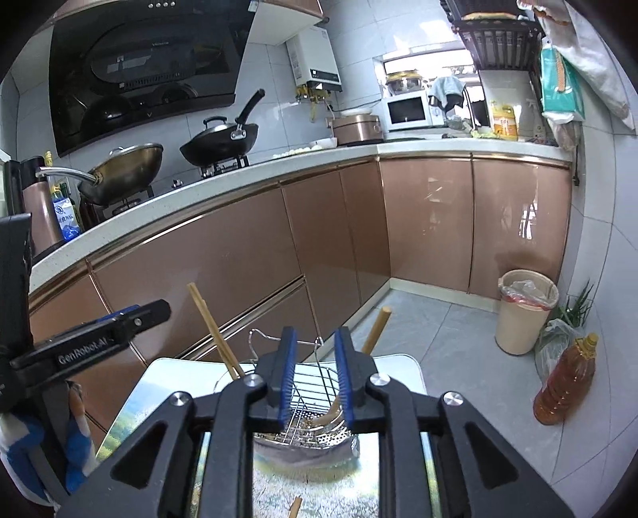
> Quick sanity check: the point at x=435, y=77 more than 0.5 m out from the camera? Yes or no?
Yes.
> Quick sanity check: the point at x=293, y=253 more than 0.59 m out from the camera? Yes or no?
Yes.
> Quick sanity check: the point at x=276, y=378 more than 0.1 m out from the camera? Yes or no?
No.
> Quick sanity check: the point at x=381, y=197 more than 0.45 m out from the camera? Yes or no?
Yes.
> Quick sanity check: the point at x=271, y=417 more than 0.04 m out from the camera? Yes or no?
Yes.
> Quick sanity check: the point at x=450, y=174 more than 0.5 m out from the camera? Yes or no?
Yes.
